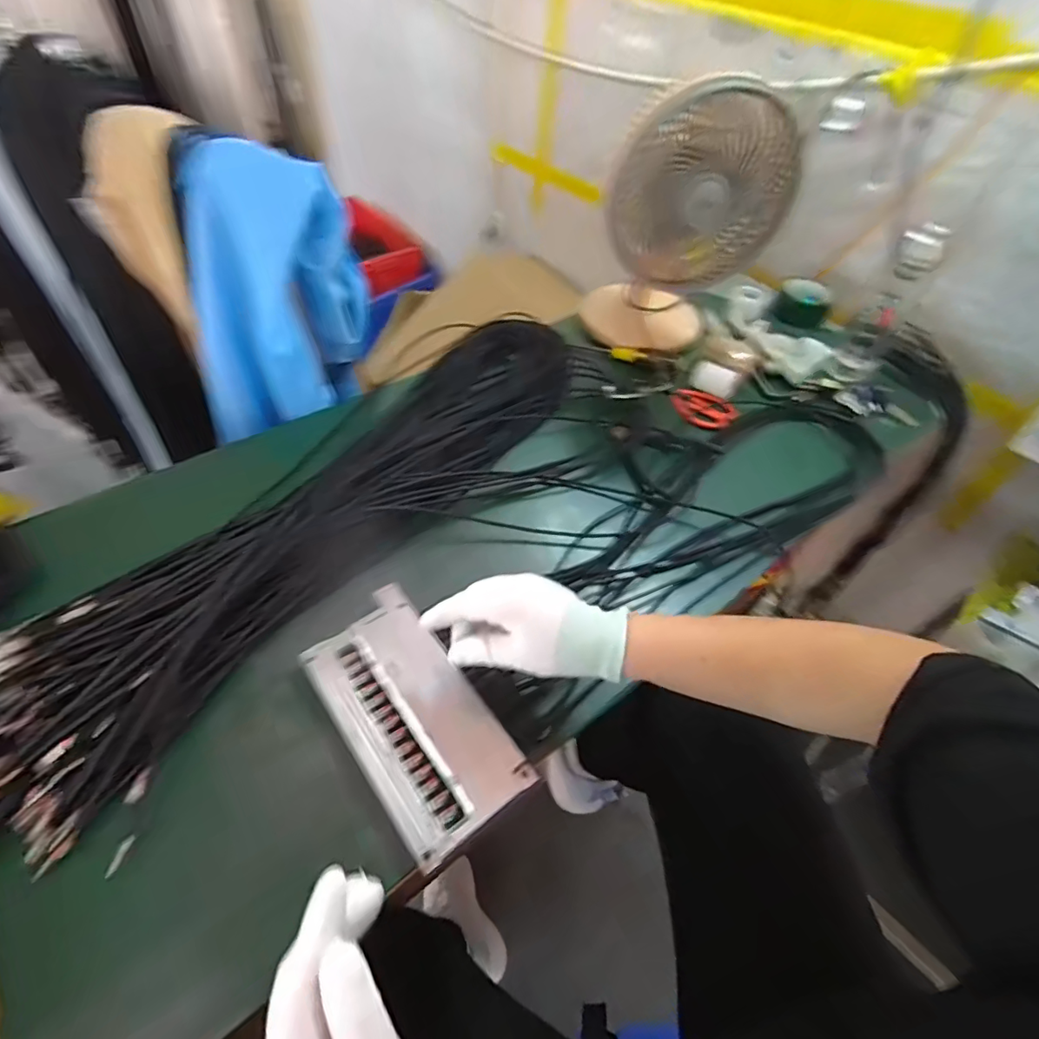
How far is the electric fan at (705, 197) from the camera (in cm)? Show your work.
Endpoints: (768, 83), (596, 341)
Physical size ~ 40.8 cm
Size in pixels = sqrt((768 - 596)**2 + (341 - 83)**2) = 310 px
Focal length ~ 530 px
Distance from the camera = focal length * physical size / size in pixels = 530 * 40.8 / 310 = 69.8 cm
